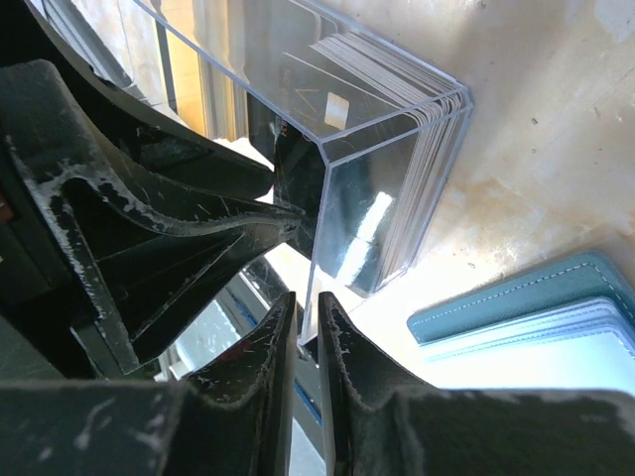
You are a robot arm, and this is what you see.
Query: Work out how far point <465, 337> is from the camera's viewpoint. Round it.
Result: About 17 cm.
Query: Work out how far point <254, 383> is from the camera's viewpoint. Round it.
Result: About 7 cm.
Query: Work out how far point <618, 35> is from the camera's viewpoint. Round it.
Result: About 10 cm.
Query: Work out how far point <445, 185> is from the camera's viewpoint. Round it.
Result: About 16 cm.
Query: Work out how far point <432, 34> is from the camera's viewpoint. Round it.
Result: About 14 cm.
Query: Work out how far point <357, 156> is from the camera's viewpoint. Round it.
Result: About 11 cm.
